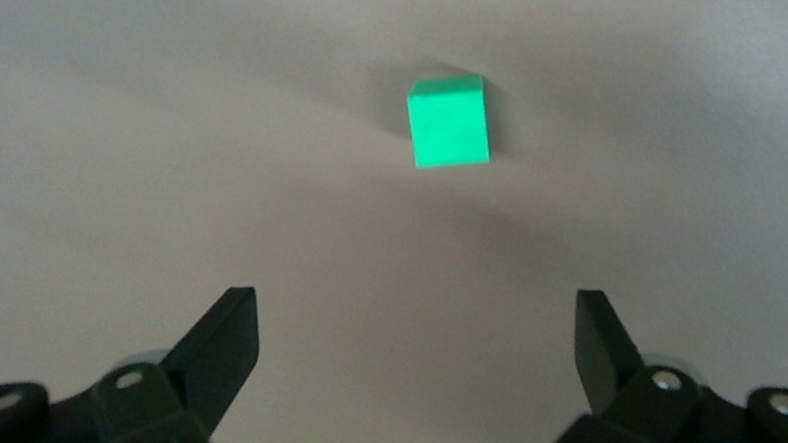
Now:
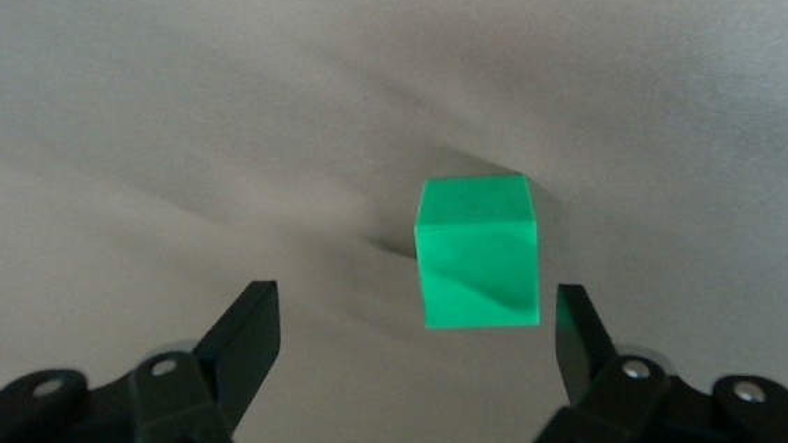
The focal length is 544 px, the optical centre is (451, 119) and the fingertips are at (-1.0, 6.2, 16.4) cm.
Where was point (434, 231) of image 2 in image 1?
[420, 100]
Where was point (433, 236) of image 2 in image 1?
[420, 103]
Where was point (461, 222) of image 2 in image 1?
[437, 93]
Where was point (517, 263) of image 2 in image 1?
[472, 119]
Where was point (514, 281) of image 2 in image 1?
[471, 131]
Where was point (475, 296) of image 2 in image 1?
[446, 141]
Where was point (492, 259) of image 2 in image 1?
[459, 118]
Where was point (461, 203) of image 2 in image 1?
[438, 85]
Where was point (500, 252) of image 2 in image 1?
[462, 112]
